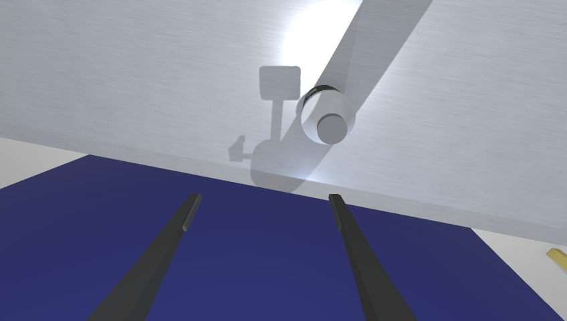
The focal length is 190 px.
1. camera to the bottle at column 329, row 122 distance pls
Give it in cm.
About 19.4 centimetres.
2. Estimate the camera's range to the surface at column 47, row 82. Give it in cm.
38.8 centimetres from the camera.
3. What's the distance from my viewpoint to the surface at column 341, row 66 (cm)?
Maybe 31.5 centimetres.
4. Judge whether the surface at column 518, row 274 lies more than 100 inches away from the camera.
no
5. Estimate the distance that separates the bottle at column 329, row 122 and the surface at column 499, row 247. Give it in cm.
That's roughly 199.6 centimetres.
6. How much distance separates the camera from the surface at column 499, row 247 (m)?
It's 1.366 metres away.
